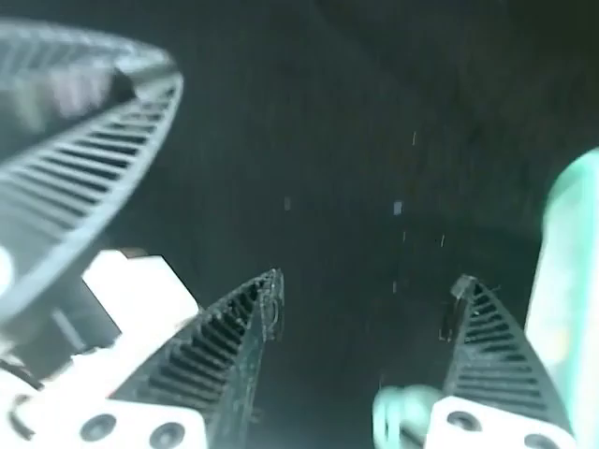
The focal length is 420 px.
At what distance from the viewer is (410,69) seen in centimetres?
29.4

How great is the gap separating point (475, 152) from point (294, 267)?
14.9 cm

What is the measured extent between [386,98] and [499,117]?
77 millimetres

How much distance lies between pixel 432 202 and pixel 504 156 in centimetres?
5.6

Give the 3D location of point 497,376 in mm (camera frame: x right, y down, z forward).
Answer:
(39, 32, 88)

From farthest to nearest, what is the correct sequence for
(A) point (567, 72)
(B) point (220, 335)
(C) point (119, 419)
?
(A) point (567, 72)
(B) point (220, 335)
(C) point (119, 419)

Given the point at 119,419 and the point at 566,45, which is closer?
the point at 119,419

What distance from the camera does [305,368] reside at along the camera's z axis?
29.7 cm

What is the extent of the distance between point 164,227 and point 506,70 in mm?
265

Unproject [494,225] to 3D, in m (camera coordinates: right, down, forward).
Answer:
(0.126, 0.001, 0.291)

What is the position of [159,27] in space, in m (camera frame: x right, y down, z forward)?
(-0.114, -0.148, 0.318)

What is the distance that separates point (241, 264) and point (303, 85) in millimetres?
137

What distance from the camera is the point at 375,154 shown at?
29.7 cm

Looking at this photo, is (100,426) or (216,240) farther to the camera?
(216,240)

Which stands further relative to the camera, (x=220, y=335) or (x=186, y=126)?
(x=186, y=126)

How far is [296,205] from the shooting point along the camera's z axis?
12.01 inches

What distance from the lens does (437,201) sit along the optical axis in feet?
0.968

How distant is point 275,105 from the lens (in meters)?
0.309

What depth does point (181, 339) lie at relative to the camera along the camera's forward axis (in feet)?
0.330

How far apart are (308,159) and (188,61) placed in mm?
118

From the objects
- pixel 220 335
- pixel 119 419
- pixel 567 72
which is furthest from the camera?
pixel 567 72

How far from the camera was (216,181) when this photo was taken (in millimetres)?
311

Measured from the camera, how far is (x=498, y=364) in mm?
91
